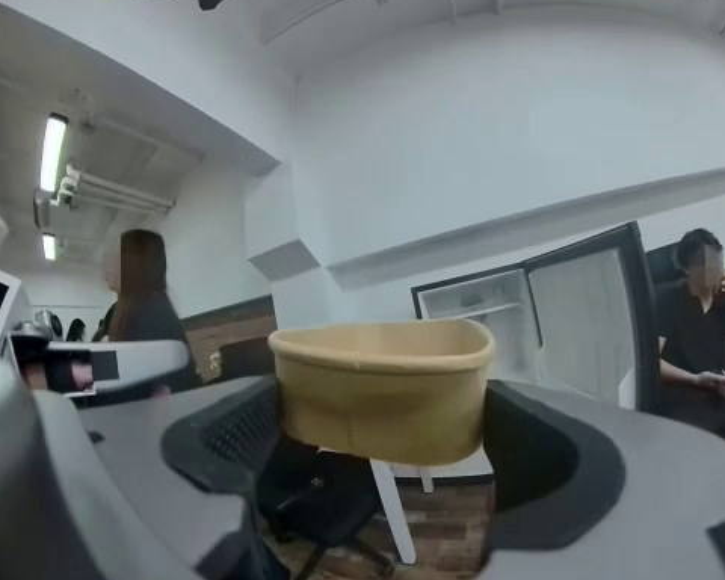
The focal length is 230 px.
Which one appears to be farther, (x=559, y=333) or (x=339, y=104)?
(x=339, y=104)

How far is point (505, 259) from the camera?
3.463ft

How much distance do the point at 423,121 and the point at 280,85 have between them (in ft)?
3.807

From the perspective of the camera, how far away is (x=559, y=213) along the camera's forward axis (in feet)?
3.050

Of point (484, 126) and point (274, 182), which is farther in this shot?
point (274, 182)

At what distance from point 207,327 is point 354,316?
154.8cm

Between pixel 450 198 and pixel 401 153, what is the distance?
38.7 cm

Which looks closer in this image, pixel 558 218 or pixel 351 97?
pixel 558 218

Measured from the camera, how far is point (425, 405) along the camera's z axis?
6.3cm

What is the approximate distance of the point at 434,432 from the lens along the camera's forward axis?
6.4 centimetres

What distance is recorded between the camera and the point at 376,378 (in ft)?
0.214

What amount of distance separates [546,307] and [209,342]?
247.5cm

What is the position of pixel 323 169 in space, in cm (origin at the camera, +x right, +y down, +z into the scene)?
(-24.5, -72.9, 128.4)

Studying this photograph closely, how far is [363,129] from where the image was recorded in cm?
119.0

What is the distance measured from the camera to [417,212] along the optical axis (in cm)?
106.0

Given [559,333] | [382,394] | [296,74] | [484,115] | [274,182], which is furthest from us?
[296,74]

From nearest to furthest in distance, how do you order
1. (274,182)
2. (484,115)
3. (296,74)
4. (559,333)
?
(559,333) < (484,115) < (274,182) < (296,74)

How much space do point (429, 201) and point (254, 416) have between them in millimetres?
1139

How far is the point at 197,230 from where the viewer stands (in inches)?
75.78

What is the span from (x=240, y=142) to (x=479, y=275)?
1305mm

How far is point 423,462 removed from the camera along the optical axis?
0.213 feet

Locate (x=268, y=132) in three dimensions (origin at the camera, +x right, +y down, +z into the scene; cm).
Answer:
(-58.3, -92.8, 114.6)

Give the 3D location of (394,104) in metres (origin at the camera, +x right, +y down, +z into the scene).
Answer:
(0.175, -1.108, 1.114)
